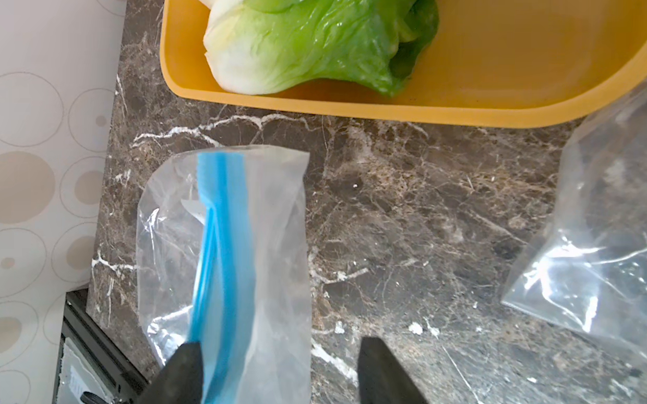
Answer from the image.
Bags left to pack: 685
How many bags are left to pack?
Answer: There are 685 bags left to pack.
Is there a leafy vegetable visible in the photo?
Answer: Yes, there is.
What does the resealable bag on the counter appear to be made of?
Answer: The bag appears to be made of clear, flexible plastic.
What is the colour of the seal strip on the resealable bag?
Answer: Bright blue
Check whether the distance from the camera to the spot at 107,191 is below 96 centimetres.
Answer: Yes.
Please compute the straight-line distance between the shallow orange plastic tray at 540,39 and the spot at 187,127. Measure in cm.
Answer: Around 34.9 centimetres.
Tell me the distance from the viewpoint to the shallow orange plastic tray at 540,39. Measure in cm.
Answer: Around 21.9 centimetres.
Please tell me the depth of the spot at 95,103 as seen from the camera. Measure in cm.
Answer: Around 53.9 centimetres.
